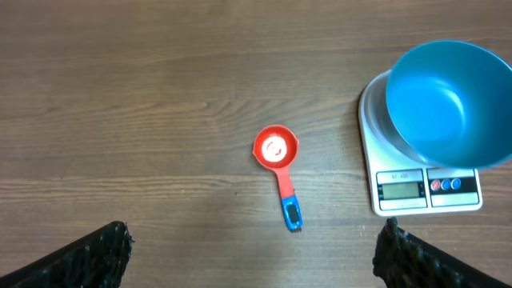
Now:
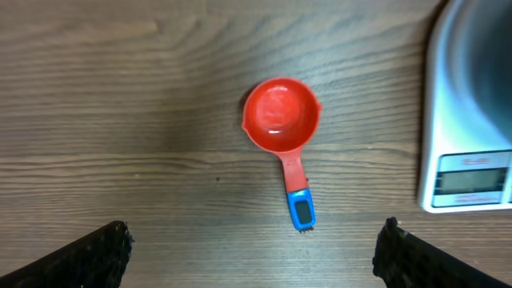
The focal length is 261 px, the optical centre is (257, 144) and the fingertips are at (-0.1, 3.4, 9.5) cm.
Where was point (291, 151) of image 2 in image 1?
[283, 168]
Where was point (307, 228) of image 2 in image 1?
[297, 229]
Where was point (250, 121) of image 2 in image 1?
[257, 150]
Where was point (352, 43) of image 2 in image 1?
[315, 112]
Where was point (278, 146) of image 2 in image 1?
[274, 165]
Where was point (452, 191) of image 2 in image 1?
[391, 198]
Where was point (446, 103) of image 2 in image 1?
[372, 140]
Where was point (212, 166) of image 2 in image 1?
[232, 185]
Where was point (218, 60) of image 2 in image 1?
[239, 121]
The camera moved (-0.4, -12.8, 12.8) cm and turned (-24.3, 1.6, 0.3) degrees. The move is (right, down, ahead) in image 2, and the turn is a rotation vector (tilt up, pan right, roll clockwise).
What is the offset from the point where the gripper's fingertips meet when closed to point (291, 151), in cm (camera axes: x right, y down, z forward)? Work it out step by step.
Same point in image 1: (283, 168)
Lens distortion: small
Corrected for the turn = (283, 168) rotated by (24.3, -1.6, -0.3) degrees = (277, 54)
Disparity in y = 54 - 151 = -97 px
Pixels from centre = 54 - 144 = -90 px
Depth = (focal length × move down - pixels from centre × move ahead) / disparity = (261 × (-12.8) - (-90) × 12.8) / (-97) = (-3340.8 - (-1152)) / (-97) = -2188.8 / (-97) = 22.6 cm
Right of the camera = (x - centre x) × depth / focal length = (291 - 257) × 22.6 / 261 = 2.9 cm
Down from the camera = (y - centre y) × depth / focal length = (151 - 144) × 22.6 / 261 = 0.6 cm
From the fingertips = (right, down, depth) - fingertips = (2.9, 0.6, 22.6) - (-0.1, 3.4, 9.5) = (3.0, -2.8, 13.1) cm
Between the fingers? no
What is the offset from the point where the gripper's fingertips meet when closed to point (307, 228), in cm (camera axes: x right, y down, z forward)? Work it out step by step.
Same point in image 1: (297, 229)
Lens distortion: small
Corrected for the turn = (297, 229) rotated by (24.3, -1.6, -0.3) degrees = (288, 115)
Disparity in y = 115 - 228 = -113 px
Pixels from centre = 115 - 144 = -29 px
Depth = (focal length × move down - pixels from centre × move ahead) / disparity = (261 × (-12.8) - (-29) × 12.8) / (-113) = (-3340.8 - (-371.2)) / (-113) = -2969.6 / (-113) = 26.3 cm
Right of the camera = (x - centre x) × depth / focal length = (307 - 257) × 26.3 / 261 = 5.0 cm
Down from the camera = (y - centre y) × depth / focal length = (228 - 144) × 26.3 / 261 = 8.5 cm
From the fingertips = (right, down, depth) - fingertips = (5.0, 8.5, 26.3) - (-0.1, 3.4, 9.5) = (5.1, 5.1, 16.8) cm
Between the fingers? no
